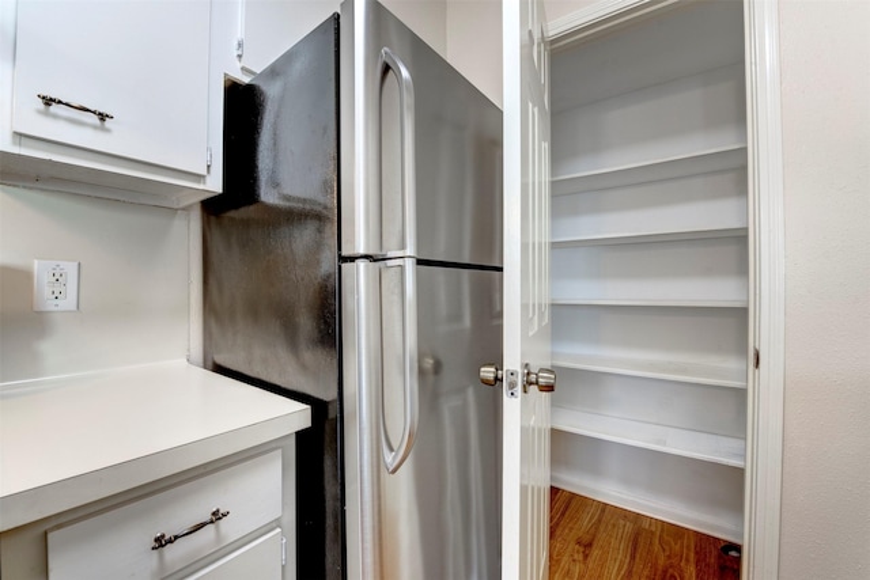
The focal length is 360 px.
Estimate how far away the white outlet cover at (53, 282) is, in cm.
92.3
